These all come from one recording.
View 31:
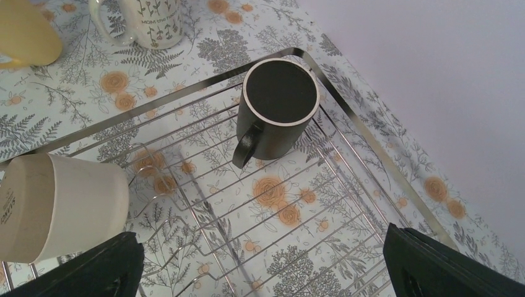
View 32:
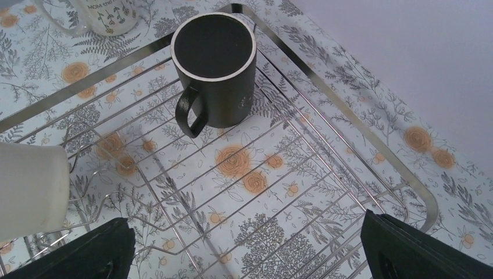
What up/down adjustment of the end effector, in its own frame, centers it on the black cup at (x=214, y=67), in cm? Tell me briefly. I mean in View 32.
3.5 centimeters up relative to the gripper axis.
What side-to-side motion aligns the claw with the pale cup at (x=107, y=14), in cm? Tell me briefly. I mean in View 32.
Around 22.4 centimeters to the left.
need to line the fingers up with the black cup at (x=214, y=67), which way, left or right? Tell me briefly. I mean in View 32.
Left, judging by the image.
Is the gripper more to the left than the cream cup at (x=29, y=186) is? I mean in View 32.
No.
